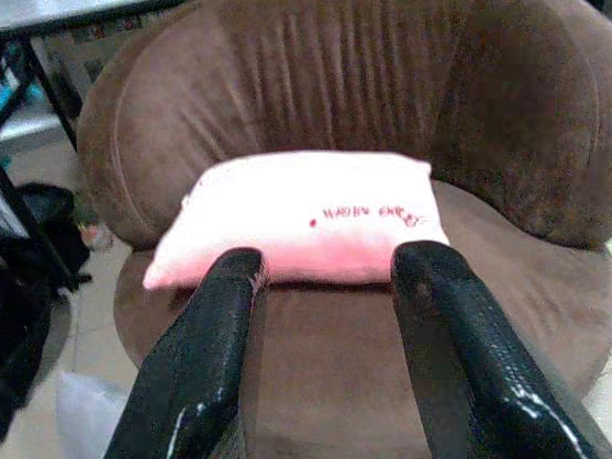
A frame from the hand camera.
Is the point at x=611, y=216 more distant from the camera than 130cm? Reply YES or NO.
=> NO.
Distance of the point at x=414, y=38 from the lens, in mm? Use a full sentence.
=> The point at x=414, y=38 has a depth from the camera of 766mm.
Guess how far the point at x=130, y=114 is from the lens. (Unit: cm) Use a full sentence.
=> From the lens, the point at x=130, y=114 is about 70.6cm away.
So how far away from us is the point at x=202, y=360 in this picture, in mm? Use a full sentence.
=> In this image, the depth of the point at x=202, y=360 is roughly 61mm.
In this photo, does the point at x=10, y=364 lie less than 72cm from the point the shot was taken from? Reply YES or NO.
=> NO.
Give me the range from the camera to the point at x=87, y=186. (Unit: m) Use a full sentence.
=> In camera coordinates, the point at x=87, y=186 has a depth of 0.699m.
